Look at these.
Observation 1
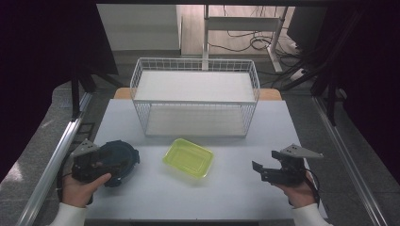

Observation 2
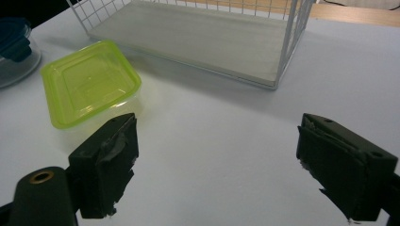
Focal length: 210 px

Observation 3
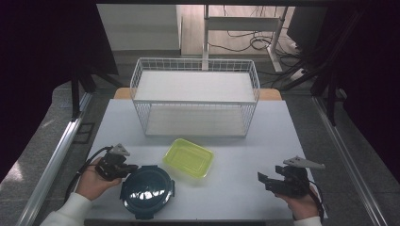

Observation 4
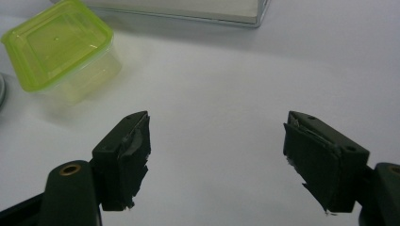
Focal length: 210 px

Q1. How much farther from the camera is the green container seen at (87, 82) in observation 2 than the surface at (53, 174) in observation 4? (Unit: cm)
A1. 21.1

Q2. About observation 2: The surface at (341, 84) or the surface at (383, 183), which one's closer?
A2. surface at (383, 183)

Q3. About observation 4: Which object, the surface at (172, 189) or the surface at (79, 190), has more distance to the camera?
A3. surface at (172, 189)

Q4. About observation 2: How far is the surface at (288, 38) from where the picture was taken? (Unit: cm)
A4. 22.7

